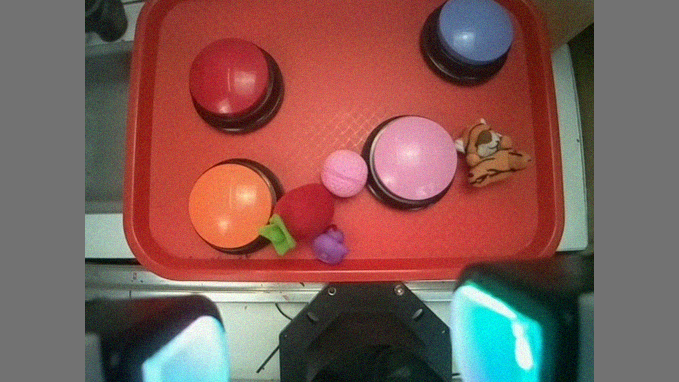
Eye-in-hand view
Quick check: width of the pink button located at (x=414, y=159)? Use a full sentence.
The true width of the pink button located at (x=414, y=159) is 0.073 metres.
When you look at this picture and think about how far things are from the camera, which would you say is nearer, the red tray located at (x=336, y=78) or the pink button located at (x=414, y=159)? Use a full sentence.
Depth-wise, of the red tray located at (x=336, y=78) and the pink button located at (x=414, y=159), the nearer is the pink button.
